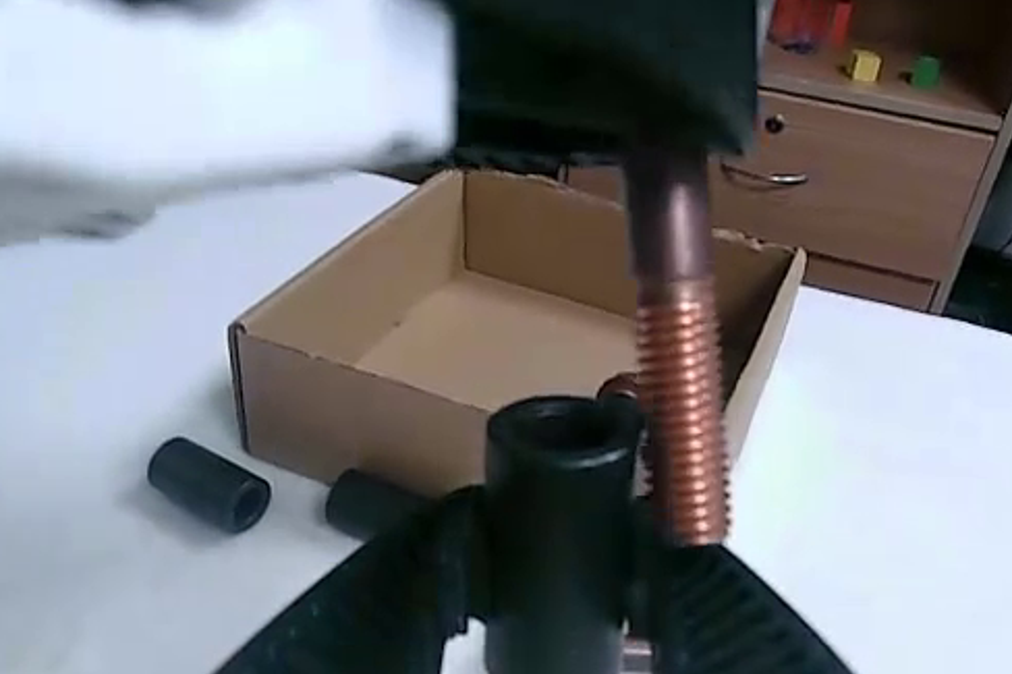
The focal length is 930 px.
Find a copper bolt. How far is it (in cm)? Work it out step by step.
Pixel: (664, 181)
Edges: (665, 151), (691, 544)
Span in the image = √((691 - 665)² + (544 - 151)²) = 394 px
Actual span ≈ 4.9 cm
Distance from the camera = focal length · actual span / span in the image = 930 · 4.9 / 394 = 11.6 cm
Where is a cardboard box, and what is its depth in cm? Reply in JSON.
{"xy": [484, 295], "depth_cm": 43.0}
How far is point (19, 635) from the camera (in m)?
0.254
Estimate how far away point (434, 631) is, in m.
0.109
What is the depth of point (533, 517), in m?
0.121
